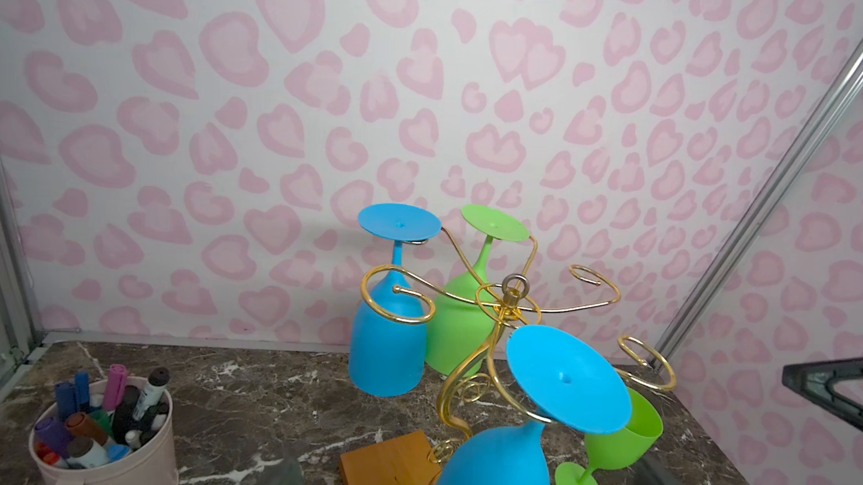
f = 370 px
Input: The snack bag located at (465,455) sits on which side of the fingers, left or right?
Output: No snack bag in view, so I can't say.
